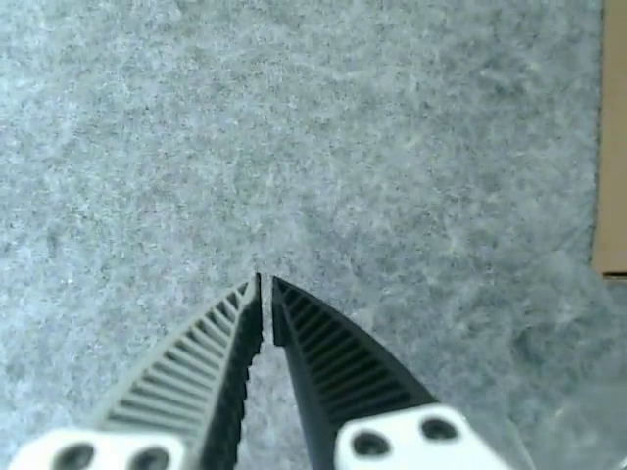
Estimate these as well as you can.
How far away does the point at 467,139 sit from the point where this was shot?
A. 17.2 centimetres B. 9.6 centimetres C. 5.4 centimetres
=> A.
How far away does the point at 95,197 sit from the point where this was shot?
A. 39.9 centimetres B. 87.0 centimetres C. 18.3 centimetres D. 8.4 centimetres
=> C.
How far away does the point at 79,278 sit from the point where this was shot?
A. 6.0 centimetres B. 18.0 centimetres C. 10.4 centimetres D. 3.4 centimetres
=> B.
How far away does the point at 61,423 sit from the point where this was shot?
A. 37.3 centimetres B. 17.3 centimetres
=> B.
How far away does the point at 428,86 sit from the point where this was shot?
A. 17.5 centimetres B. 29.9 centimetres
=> A.
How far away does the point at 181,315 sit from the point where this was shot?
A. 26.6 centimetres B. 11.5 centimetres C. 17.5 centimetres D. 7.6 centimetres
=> C.
